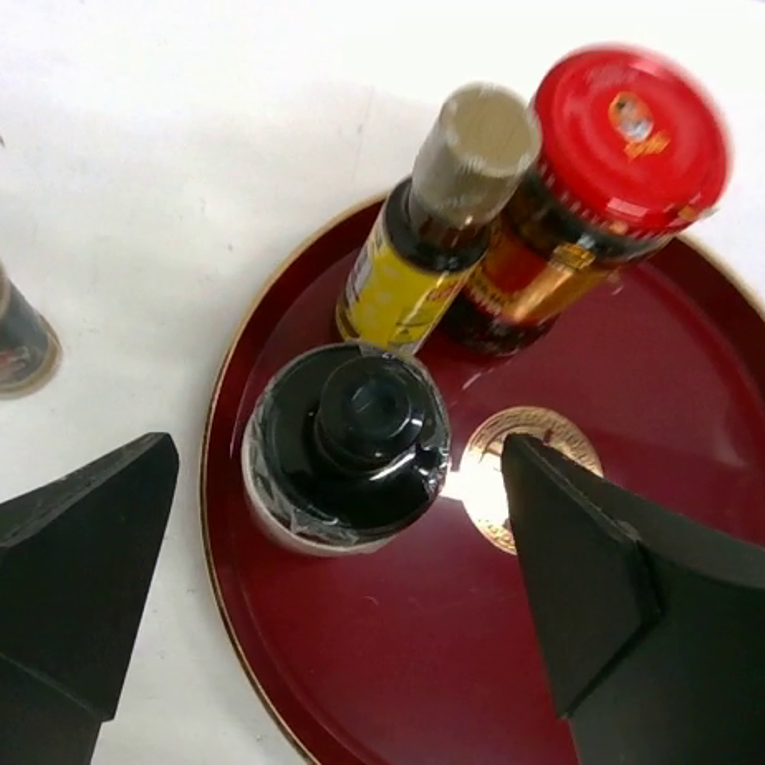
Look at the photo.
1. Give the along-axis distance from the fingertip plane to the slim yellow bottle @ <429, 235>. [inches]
3.0 in from the fingertips.
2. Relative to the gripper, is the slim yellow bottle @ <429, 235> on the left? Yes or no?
no
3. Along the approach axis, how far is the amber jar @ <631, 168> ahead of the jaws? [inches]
3.4 in.
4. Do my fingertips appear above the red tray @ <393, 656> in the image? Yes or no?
Yes.
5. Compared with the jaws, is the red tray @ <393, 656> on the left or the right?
Right.
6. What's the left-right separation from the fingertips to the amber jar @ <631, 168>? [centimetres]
Maybe 8.7 cm to the right.
